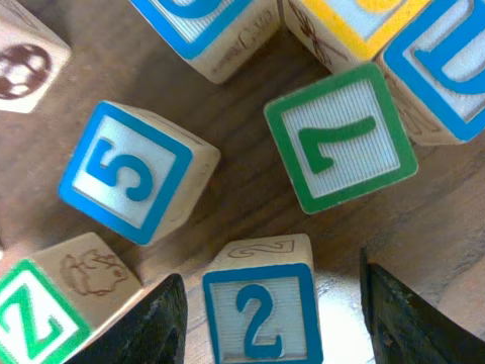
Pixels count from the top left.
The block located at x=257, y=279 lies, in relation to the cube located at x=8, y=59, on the right side of it in the image.
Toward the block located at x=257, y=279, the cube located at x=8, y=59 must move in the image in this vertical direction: down.
